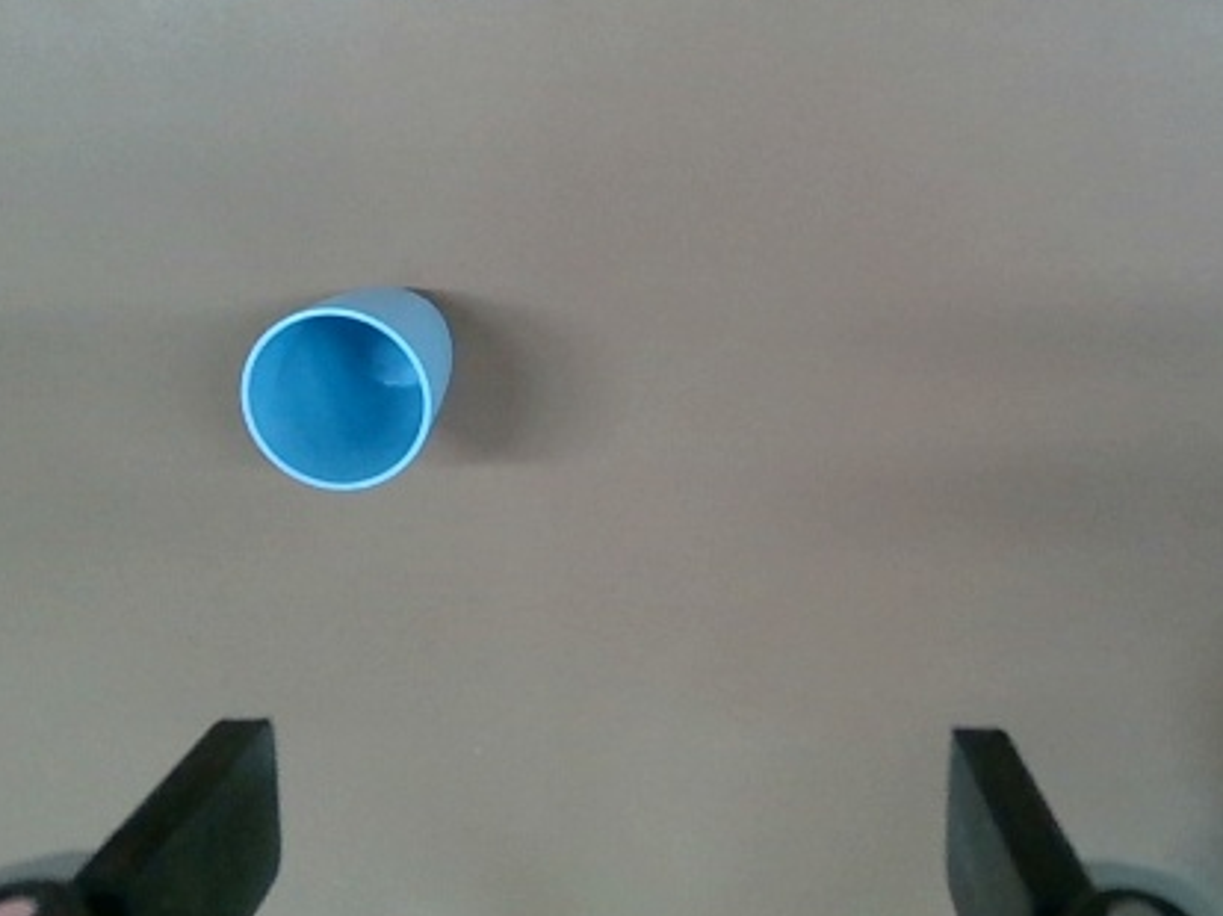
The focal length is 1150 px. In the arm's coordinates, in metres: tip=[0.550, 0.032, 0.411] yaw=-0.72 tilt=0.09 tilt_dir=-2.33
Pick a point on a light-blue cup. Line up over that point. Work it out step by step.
Light-blue cup: at (347, 379)
Spot straight below the gripper: (670, 286)
Error right in the image ~ -0.157 m
Error up in the image ~ -0.039 m
Image right, in the arm's axes = (cos(yaw), sin(yaw)) = (cos(-0.72), sin(-0.72)) = (0.752, -0.659)
Image up, in the arm's axes = (-sin(yaw), cos(yaw)) = (0.659, 0.752)
Move = error right * image right + error up * image up = -0.157 * (0.752, -0.659) + (-0.039) * (0.659, 0.752) = (-0.144, 0.074) m
Target = tip + move = (0.550, 0.032) + (-0.144, 0.074) = (0.406, 0.106) m
Distance to move = sqrt((-0.144)**2 + 0.074**2) = 0.162 m
Lined up already (within 0.02 m)? 0.162 >= 0.02, so no
